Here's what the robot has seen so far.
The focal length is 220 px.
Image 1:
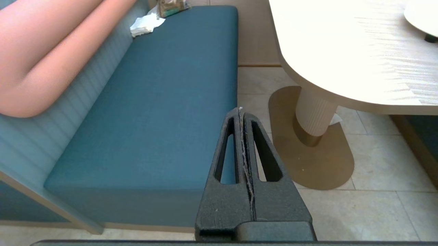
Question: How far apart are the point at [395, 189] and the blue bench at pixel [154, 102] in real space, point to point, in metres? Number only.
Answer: 1.125

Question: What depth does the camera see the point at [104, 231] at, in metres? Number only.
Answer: 0.843

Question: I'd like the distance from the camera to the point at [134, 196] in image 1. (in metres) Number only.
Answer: 0.559

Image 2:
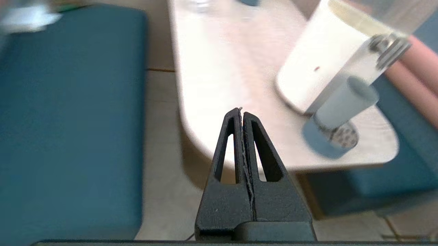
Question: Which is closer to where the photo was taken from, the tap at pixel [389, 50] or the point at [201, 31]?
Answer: tap at pixel [389, 50]

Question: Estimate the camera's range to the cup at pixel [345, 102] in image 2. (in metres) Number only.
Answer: 0.461

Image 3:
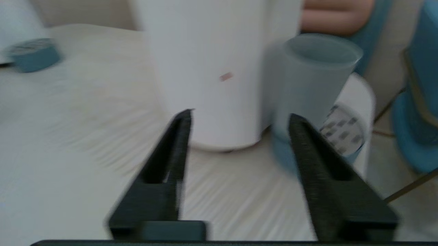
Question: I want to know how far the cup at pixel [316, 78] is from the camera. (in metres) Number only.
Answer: 0.223

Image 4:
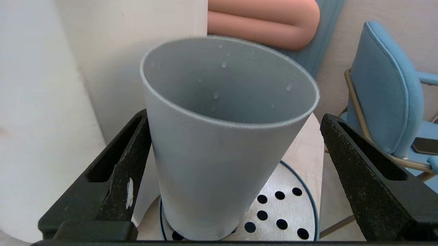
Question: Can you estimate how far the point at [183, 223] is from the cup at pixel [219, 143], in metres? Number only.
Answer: 0.083

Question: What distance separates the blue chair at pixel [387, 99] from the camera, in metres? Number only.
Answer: 0.585

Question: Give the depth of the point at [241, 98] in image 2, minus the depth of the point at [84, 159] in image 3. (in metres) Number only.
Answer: 0.227

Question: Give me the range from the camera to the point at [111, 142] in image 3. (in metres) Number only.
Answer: 0.384

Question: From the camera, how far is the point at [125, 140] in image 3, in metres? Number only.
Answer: 0.385

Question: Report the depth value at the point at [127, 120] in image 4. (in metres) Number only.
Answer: 0.131

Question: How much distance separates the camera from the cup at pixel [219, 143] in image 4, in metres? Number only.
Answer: 0.078

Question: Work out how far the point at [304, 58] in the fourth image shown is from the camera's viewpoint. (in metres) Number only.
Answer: 1.031

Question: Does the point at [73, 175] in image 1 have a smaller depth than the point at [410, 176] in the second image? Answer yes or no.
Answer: Yes.

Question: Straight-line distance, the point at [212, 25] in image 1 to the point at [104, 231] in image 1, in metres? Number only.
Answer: 1.025

